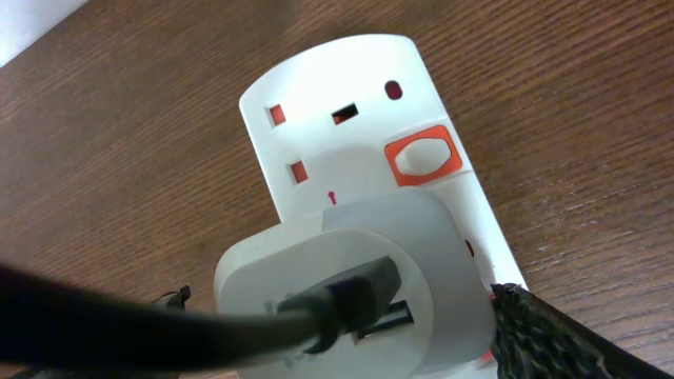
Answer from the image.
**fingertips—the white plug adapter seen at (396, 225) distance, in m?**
0.035 meters, roughly.

